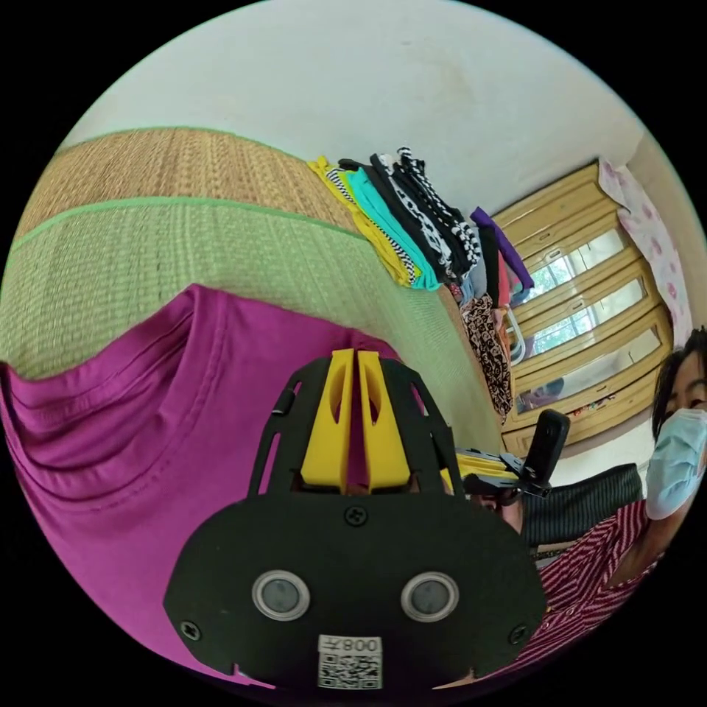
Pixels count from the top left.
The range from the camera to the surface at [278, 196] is 0.265 m.
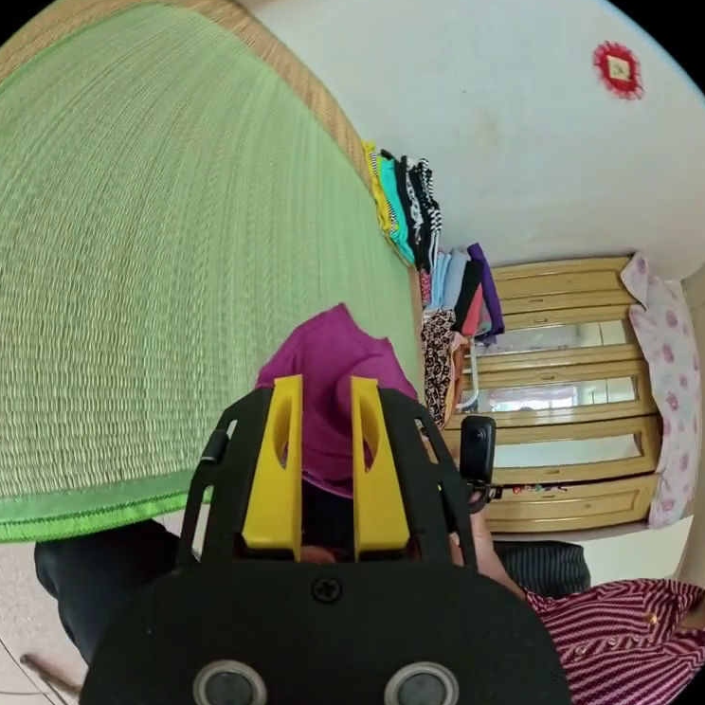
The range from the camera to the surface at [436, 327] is 1.323 m.
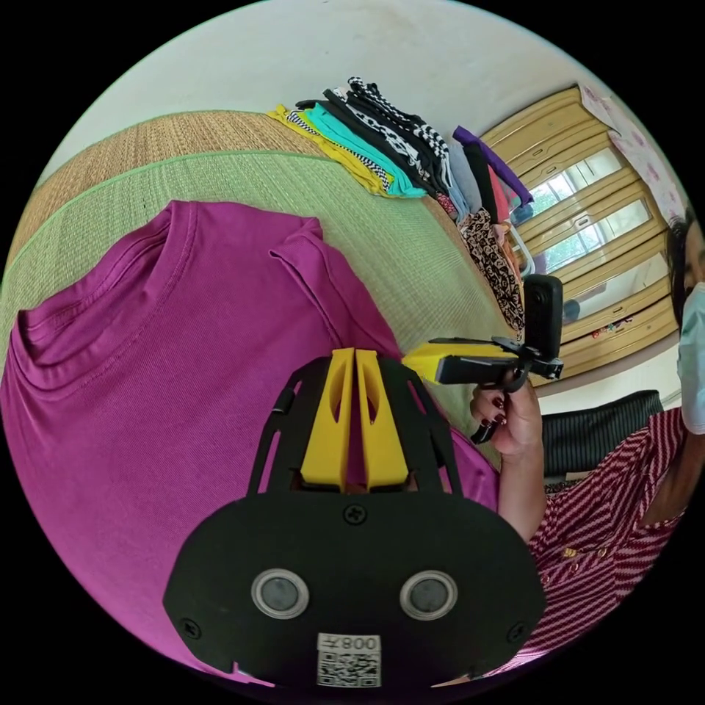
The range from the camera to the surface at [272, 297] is 0.179 m.
